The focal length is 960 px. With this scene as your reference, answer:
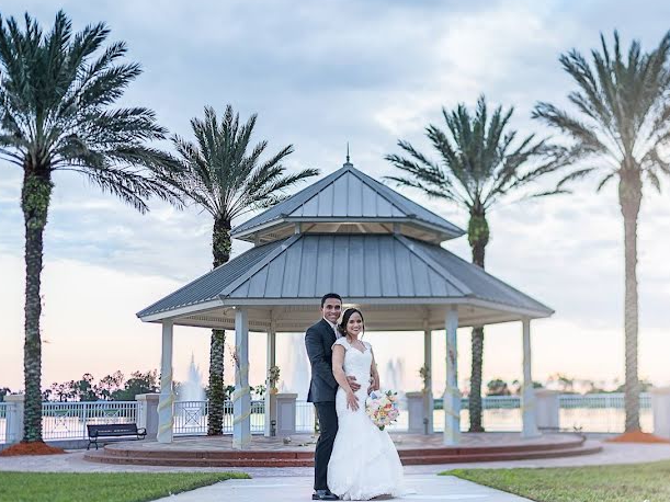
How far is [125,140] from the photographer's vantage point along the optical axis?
27.7 meters

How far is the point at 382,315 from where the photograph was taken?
1076 inches

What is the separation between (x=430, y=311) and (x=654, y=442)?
7.91 meters

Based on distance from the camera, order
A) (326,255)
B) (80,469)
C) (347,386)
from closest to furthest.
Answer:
(347,386), (80,469), (326,255)

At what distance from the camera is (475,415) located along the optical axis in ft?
104

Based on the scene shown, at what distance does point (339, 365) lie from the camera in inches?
410

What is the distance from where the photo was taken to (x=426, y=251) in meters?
23.6

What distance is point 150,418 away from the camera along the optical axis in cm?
2963

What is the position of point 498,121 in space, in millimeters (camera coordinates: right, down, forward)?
(5533, -4399, 32358)

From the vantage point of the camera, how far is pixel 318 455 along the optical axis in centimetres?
1063

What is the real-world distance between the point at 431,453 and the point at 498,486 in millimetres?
7468

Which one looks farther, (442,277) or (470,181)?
(470,181)

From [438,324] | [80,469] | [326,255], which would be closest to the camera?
[80,469]

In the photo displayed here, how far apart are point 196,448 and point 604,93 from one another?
1775 centimetres

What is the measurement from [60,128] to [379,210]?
944 centimetres

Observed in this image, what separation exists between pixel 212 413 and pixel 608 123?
1570 cm

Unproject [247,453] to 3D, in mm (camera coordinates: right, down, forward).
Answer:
(-1841, 4250, 20300)

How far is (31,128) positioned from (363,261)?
419 inches

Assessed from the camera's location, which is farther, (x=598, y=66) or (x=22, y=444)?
(x=598, y=66)

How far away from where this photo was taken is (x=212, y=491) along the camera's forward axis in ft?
40.8

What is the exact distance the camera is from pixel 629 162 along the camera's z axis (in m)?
30.8

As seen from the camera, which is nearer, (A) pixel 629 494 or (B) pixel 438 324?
(A) pixel 629 494

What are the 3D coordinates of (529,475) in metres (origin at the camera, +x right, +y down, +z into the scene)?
(2.97, 3.43, 14.70)
